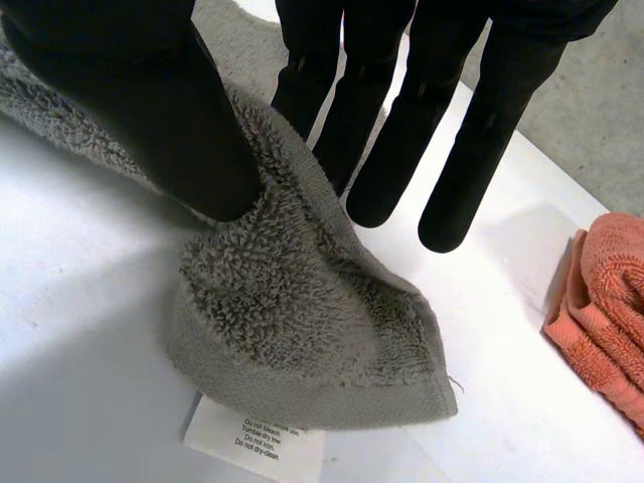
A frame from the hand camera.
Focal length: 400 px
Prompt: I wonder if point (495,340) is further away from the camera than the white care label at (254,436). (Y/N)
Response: Y

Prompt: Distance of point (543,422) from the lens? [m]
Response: 0.198 meters

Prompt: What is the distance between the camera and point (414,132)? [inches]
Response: 5.0 inches

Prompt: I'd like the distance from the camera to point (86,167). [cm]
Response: 16.2 centimeters

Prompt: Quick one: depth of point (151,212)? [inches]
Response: 6.5 inches

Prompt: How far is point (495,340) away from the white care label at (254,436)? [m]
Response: 0.149 meters

